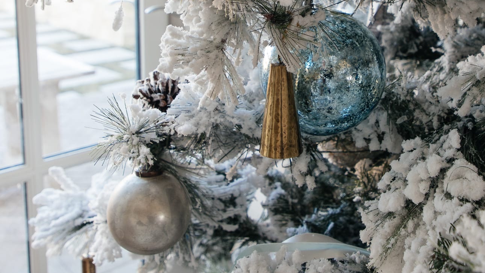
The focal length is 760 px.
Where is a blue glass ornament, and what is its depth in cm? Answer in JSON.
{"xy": [336, 76], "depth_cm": 70.2}
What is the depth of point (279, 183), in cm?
95.8
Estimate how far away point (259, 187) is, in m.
0.928
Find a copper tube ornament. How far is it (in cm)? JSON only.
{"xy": [280, 116], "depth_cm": 68.2}
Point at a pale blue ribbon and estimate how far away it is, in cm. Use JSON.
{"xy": [298, 247], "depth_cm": 75.6}
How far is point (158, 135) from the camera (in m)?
0.782
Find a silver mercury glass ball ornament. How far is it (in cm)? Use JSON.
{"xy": [148, 212], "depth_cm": 77.0}
